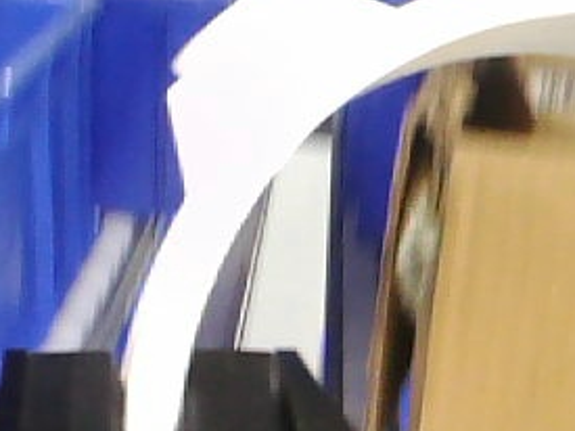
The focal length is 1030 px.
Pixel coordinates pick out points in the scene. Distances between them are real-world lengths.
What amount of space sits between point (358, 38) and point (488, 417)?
12.30 inches

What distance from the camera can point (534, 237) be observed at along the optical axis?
0.37 metres

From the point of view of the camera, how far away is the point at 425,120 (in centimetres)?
38.4

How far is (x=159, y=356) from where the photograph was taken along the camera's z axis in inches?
4.08

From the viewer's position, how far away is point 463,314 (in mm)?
384

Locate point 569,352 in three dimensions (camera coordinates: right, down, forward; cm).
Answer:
(9.6, 4.7, 38.3)

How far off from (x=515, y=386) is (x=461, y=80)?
11.2 centimetres

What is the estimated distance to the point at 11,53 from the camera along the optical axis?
0.65 m

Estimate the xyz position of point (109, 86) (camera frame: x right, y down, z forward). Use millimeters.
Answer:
(-120, -87, 689)

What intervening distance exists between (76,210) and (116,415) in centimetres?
55.7

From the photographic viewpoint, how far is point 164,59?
0.69 metres

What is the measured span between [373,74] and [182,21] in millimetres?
582

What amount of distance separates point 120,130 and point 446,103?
14.39 inches

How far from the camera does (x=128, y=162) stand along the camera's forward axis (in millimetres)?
719

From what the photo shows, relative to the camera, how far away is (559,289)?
0.38m

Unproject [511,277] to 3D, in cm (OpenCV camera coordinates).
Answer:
(7.6, 2.1, 37.7)

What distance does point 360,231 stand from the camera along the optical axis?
0.74 m
